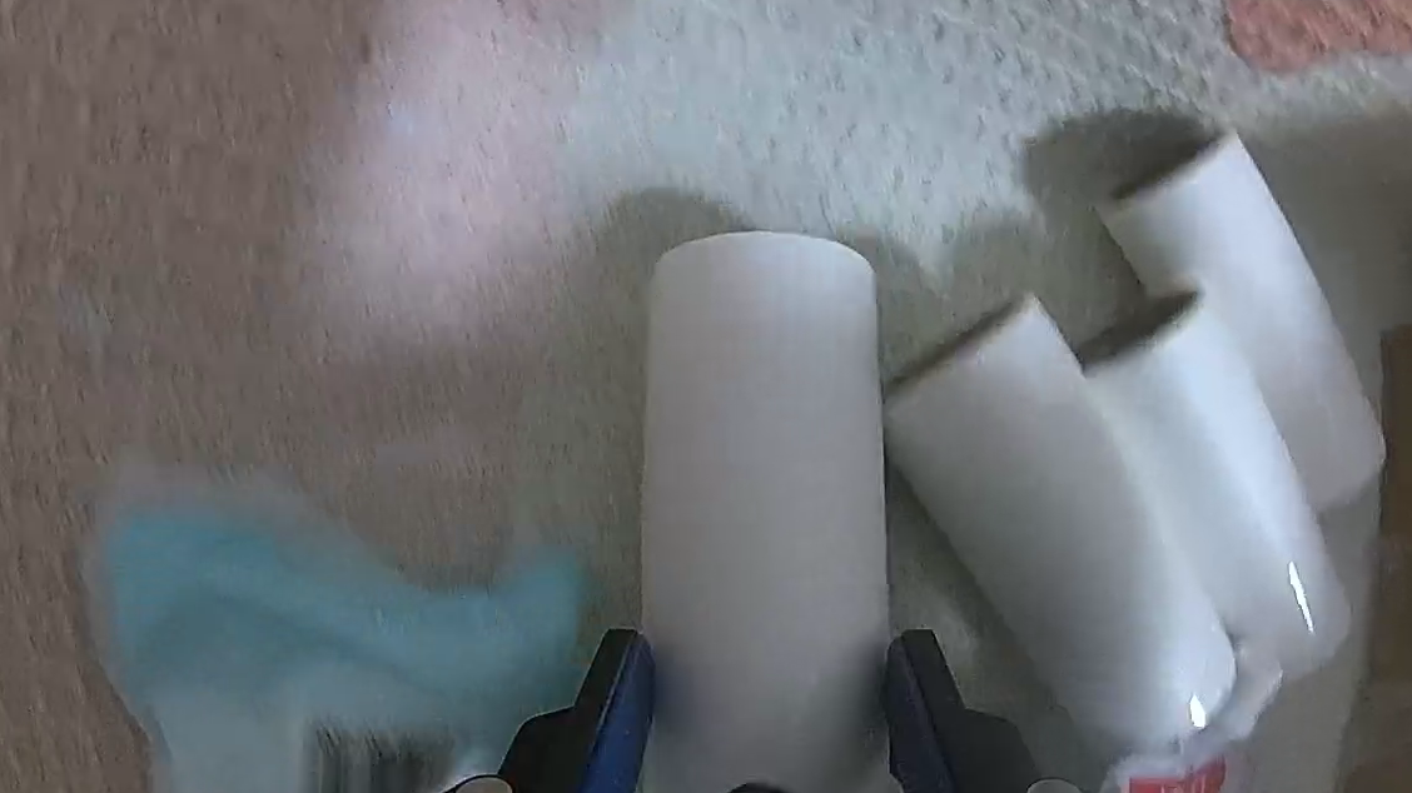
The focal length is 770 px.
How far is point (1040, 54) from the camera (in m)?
0.147
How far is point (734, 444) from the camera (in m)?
0.119
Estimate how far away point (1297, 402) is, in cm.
15.9
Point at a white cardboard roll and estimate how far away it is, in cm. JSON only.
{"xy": [765, 473], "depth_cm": 11.8}
